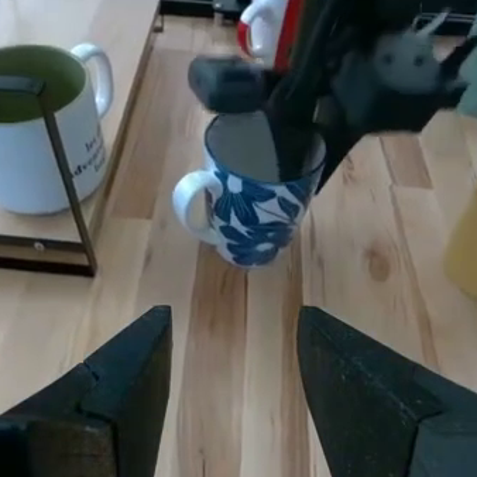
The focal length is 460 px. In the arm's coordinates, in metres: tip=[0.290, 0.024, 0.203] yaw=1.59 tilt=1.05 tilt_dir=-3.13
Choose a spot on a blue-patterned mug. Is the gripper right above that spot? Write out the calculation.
Blue-patterned mug: at (256, 202)
Going straight down, the gripper lands: below the image
Gap right in the image ≈ 0.027 m
Gap up in the image ≈ 0.162 m
Image right, in the arm's axes = (cos(yaw), sin(yaw)) = (cos(1.59), sin(1.59)) = (-0.019, 1.000)
Image up, in the arm's axes = (-sin(yaw), cos(yaw)) = (-1.000, -0.019)
Move = gap right × image right + gap up × image up = 0.027 × (-0.019, 1.000) + 0.162 × (-1.000, -0.019) = (-0.163, 0.024) m
Goal = tip + move = (0.290, 0.024) + (-0.163, 0.024) = (0.127, 0.048) m
Distance to move = √((-0.163)² + 0.024²) = 0.165 m
Lined up (within 0.02 m)? 0.165 ≥ 0.02, so no
